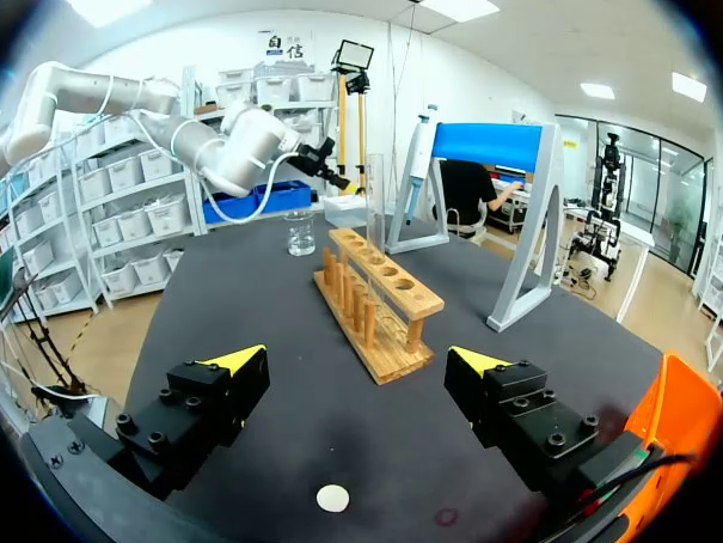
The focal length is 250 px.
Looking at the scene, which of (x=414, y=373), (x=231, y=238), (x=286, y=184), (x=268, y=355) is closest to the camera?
(x=414, y=373)

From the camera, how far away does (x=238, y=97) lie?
139.8 centimetres

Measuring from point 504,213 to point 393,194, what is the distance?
1.661 m

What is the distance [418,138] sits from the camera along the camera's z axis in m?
0.392

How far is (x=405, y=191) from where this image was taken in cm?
47.0

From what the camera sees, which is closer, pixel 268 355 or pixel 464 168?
pixel 268 355

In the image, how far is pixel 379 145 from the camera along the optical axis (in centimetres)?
246.5

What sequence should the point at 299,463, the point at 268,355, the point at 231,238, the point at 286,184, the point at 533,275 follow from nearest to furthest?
the point at 299,463 → the point at 268,355 → the point at 533,275 → the point at 231,238 → the point at 286,184

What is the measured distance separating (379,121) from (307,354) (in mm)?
2685

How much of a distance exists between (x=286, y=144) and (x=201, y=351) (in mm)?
466

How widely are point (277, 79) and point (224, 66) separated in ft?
2.572

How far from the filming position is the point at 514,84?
279.9 cm

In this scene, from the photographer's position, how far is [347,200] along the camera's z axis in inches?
27.93

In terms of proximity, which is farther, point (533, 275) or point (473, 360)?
point (533, 275)

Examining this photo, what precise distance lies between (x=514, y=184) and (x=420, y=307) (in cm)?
189.3

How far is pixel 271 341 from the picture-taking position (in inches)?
11.61

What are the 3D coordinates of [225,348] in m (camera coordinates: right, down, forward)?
(-0.172, 0.099, 0.276)

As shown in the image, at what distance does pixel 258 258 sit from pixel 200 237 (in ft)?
1.064

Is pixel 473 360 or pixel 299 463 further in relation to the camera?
pixel 299 463

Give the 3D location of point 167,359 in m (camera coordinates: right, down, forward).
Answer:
(-0.252, 0.118, 0.243)

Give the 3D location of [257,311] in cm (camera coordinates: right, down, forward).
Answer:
(-15.5, 6.1, 35.1)

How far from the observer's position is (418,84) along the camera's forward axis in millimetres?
2310

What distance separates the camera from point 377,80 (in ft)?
6.978
